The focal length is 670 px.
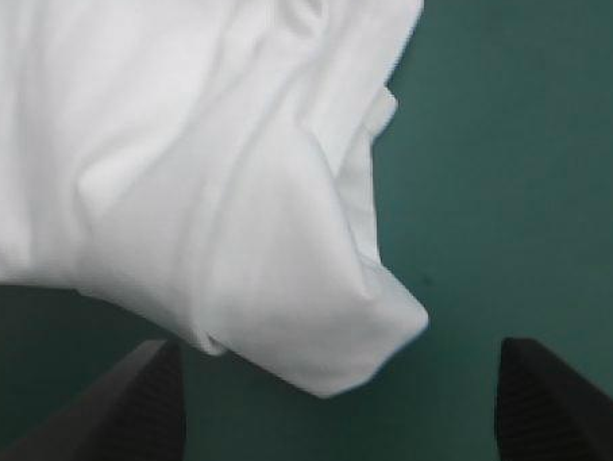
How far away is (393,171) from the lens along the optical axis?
0.25m

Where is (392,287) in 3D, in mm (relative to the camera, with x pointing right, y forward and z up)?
(31, 237, -20)

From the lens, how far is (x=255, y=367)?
0.25 meters

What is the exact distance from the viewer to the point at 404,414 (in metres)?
0.25

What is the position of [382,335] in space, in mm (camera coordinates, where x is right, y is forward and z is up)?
(27, 234, -37)

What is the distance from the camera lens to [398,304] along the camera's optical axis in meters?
0.23

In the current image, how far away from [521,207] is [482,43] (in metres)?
0.07

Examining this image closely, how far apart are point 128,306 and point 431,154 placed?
12.5 cm

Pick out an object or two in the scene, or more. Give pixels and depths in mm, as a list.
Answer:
- T-shirt [141,122]: 246 mm

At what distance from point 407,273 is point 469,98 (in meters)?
0.07

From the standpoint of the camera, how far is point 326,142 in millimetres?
240

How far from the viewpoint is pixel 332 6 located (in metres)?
0.24

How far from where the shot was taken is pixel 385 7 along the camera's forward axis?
0.804 ft

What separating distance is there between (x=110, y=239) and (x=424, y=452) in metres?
0.14

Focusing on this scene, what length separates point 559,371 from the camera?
10.3 cm
